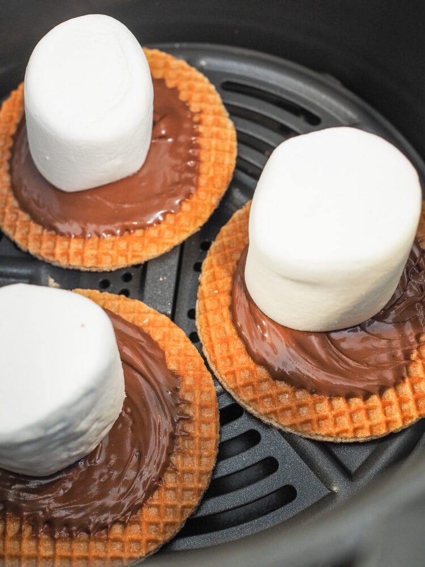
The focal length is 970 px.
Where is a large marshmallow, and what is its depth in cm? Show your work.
Pixel: (89, 102)
Opposite edges: (85, 187), (92, 14)
Size in pixels = sqrt((92 - 85)^2 + (187 - 14)^2) = 173 px
Actual size: about 5.1 cm
Depth = focal length * actual size / size in pixels = 970 * 5.1 / 173 = 28.6 cm
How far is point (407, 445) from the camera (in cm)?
28.5
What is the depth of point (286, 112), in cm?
33.2
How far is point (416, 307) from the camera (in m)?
0.284
